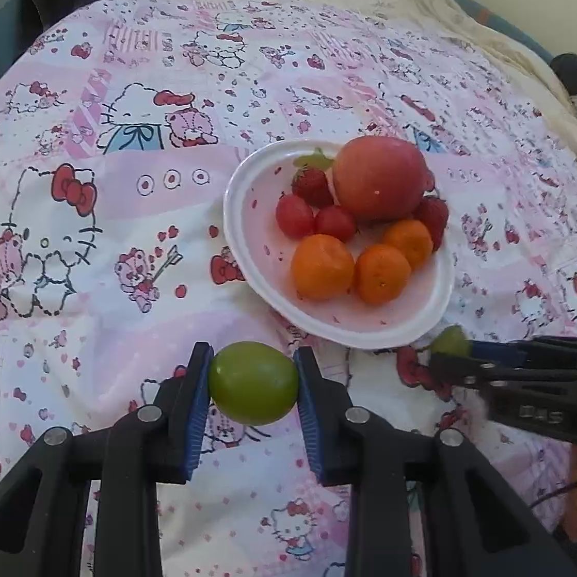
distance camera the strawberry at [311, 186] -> 24.8 centimeters
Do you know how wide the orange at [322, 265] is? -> 4.3 centimeters
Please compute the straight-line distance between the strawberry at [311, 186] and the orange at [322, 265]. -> 8.0 centimeters
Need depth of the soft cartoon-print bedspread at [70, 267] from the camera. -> 20.0 centimeters
